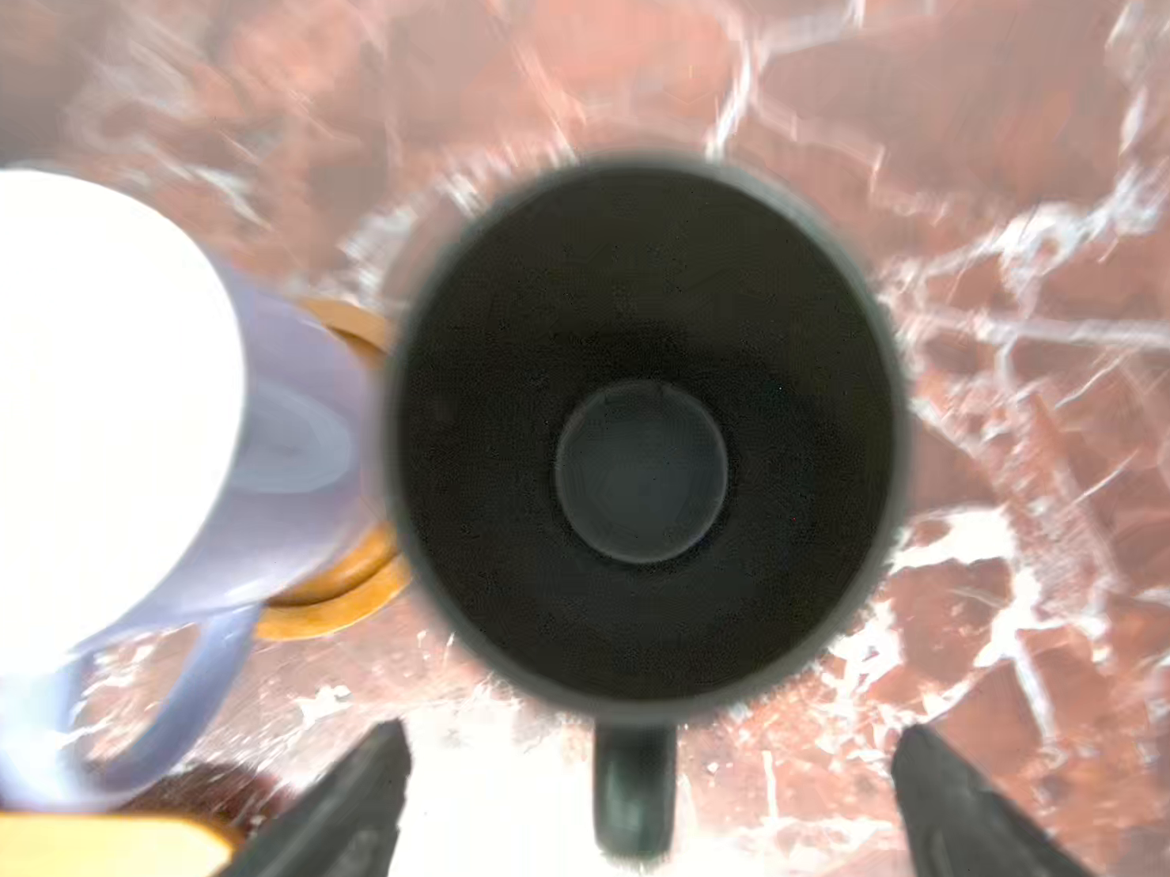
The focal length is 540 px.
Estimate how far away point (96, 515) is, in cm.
10.0
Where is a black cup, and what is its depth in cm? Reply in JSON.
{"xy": [644, 421], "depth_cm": 18.8}
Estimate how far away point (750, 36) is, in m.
0.219
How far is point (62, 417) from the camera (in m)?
0.101
